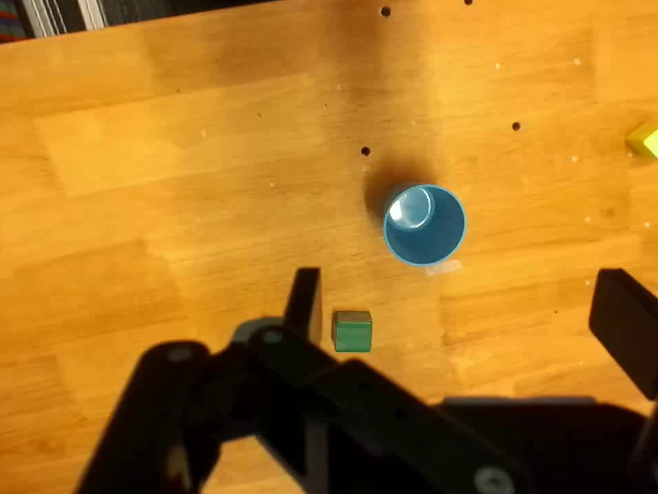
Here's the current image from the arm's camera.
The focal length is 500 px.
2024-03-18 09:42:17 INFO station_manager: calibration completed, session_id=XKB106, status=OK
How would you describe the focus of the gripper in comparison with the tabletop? The gripper in the foreground appears dark and blurred, whereas the tabletop is in clearer focus.
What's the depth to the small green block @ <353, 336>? Depth: 60 cm.
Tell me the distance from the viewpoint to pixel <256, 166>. Around 57 cm.
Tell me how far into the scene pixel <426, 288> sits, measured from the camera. Roughly 61 cm.
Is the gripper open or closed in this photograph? The gripper is open.
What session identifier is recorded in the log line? XKB106
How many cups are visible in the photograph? There is one cup visible.
